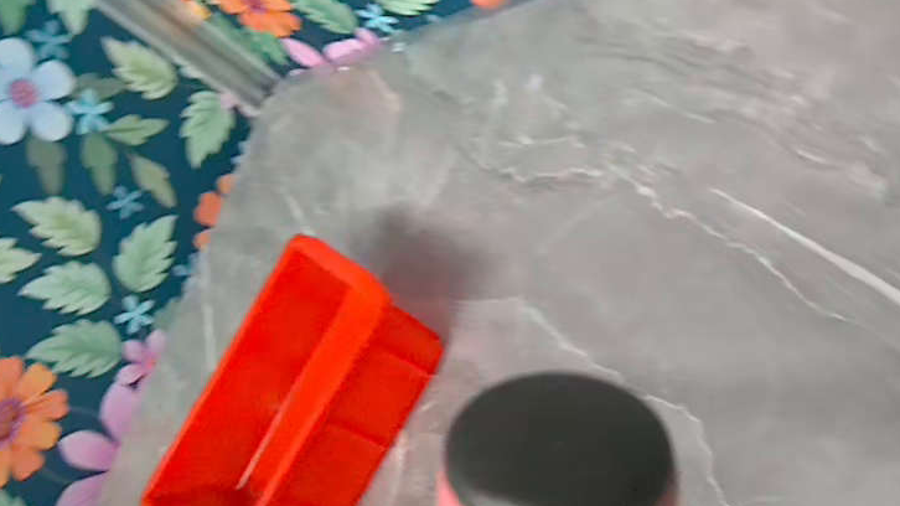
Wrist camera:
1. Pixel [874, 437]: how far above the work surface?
0.0 cm
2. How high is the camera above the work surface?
31.0 cm
